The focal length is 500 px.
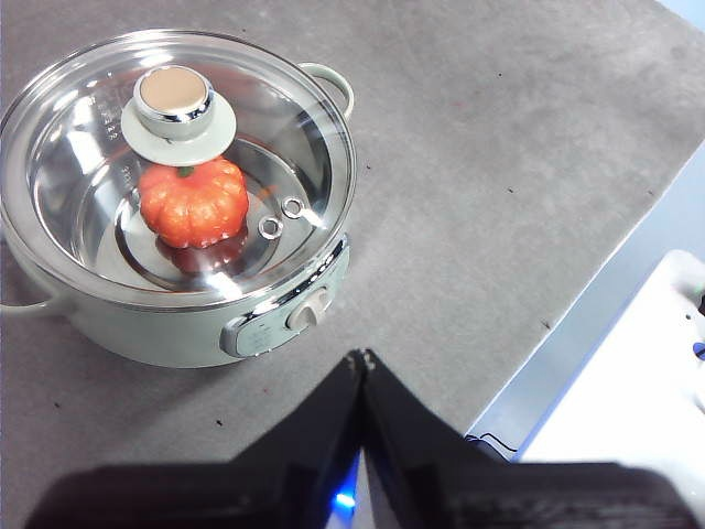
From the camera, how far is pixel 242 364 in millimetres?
433

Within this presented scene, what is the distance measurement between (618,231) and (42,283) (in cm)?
55.5

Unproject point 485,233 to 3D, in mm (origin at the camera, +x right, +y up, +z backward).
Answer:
(134, 35, -539)

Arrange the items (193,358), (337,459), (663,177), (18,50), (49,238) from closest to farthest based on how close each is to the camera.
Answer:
(337,459), (49,238), (193,358), (18,50), (663,177)

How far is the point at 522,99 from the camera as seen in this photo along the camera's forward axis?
642mm

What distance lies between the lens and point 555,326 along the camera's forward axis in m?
0.500

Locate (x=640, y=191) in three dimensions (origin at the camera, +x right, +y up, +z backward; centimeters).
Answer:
(33.6, 8.9, -60.3)

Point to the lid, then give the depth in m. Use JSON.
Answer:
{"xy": [177, 164], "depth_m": 0.320}

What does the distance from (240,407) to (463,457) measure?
0.368 m

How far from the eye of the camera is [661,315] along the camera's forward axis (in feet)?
1.897

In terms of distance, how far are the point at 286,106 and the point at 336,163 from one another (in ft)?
0.231

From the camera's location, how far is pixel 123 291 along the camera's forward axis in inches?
12.07

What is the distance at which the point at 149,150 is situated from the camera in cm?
31.8

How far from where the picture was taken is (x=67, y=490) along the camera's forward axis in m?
0.054

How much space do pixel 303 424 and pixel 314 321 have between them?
0.944ft

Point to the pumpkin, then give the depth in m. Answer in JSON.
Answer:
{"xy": [195, 202], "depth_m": 0.349}

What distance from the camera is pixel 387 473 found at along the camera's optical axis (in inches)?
3.46

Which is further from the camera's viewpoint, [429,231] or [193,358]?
[429,231]

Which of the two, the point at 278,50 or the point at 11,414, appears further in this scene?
the point at 278,50
